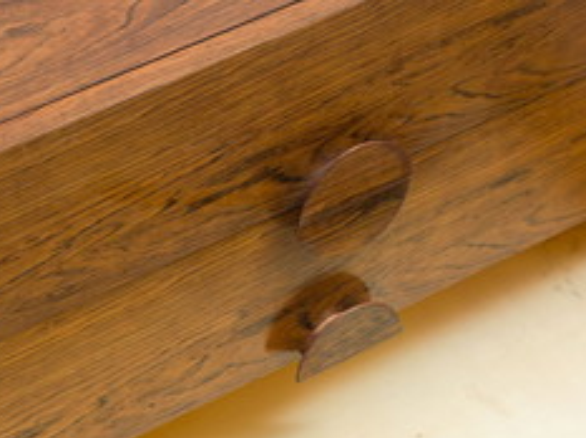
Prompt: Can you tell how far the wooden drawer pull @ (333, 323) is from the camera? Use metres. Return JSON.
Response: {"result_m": 1.9}

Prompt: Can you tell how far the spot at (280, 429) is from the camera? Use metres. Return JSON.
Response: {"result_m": 2.0}

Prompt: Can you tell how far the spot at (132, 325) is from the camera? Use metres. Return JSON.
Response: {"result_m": 1.8}

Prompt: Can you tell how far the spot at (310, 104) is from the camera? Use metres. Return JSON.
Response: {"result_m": 1.8}

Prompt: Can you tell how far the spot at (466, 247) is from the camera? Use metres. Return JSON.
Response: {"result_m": 2.0}

